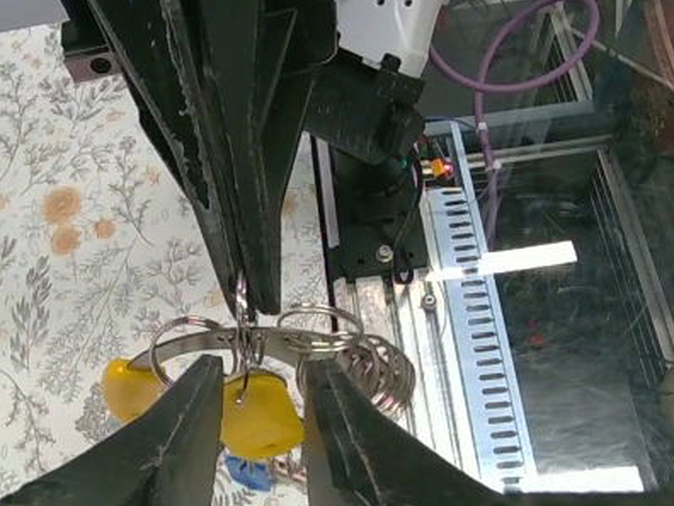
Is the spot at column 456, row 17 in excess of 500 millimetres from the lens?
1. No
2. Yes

2

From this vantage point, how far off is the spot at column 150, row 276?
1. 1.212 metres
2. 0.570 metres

2

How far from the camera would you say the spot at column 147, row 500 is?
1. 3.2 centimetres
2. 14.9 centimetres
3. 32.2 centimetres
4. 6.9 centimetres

4

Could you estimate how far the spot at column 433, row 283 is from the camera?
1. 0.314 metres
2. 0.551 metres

2

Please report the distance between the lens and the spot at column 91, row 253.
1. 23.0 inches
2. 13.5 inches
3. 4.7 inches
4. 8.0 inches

1

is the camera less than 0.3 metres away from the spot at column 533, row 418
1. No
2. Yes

1

